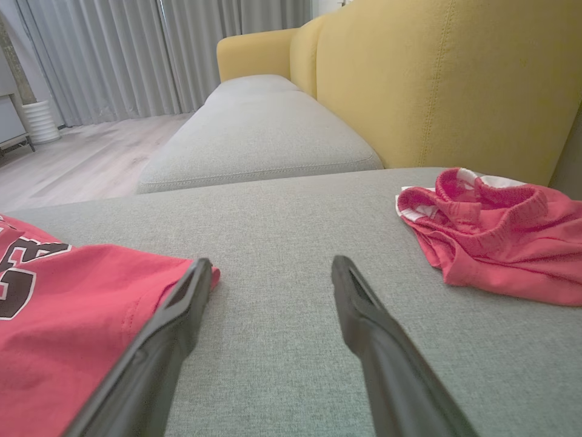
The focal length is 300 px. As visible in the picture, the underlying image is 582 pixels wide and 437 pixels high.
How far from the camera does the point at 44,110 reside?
9.000 feet

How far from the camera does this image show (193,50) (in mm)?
3330

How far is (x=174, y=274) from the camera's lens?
0.717 ft

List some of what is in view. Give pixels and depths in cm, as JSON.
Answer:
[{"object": "hem", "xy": [164, 273], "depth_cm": 22.8}, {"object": "yellow backrest", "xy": [454, 79], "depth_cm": 52.7}]

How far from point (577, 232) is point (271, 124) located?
704mm

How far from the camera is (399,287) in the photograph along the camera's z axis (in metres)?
0.234

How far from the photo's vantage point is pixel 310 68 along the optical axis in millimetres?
1620

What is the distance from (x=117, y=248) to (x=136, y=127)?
3328 millimetres

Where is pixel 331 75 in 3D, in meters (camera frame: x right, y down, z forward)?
(0.154, -0.553, 1.216)

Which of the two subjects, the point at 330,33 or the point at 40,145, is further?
the point at 40,145

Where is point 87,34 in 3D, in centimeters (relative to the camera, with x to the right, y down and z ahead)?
(-220.6, -200.7, 315.1)

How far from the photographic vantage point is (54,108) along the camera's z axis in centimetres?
339.7

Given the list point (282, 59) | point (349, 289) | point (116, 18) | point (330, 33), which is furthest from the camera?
point (116, 18)

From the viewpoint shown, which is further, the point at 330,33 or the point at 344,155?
the point at 330,33

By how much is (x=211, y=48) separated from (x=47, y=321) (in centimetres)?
378.2

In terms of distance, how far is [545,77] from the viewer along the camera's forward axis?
1.736ft

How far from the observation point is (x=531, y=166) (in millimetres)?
607

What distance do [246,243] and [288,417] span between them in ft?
0.537
